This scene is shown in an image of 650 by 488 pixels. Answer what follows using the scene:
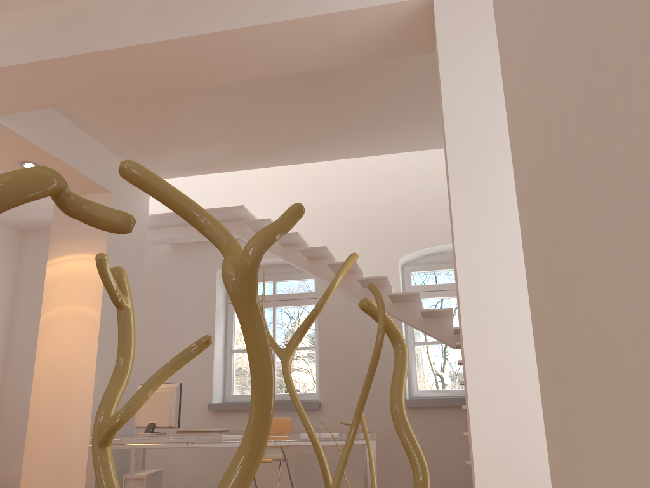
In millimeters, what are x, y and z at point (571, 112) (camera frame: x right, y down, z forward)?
(109, -58, 250)

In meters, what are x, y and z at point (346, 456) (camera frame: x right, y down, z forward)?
(0.01, 0.11, 0.30)

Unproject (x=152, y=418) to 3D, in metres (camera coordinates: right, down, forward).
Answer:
(-1.49, 1.51, 4.86)

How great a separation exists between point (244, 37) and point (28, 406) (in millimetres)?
6108

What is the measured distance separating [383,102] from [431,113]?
48 cm

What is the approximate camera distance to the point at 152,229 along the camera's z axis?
6.71 metres

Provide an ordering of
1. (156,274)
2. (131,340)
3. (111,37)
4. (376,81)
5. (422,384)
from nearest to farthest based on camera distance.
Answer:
1. (131,340)
2. (111,37)
3. (376,81)
4. (156,274)
5. (422,384)

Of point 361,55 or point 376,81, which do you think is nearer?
point 361,55

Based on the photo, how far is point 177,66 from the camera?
3495 mm

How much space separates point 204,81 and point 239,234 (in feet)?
9.69

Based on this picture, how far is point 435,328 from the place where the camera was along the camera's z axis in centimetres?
570

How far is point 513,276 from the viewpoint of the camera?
2.47 metres

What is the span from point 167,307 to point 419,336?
3700 mm

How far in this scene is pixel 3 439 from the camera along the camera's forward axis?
23.4ft

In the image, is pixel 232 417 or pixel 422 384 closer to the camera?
pixel 232 417

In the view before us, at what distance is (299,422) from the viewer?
6.40 m

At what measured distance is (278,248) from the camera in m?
6.30

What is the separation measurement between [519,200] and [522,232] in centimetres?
2

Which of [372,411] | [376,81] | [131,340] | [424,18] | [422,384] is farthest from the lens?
[422,384]

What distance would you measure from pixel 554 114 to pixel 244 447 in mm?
249

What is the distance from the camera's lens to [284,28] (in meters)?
3.17

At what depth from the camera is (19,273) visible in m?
7.75

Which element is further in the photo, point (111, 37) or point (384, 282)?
point (384, 282)
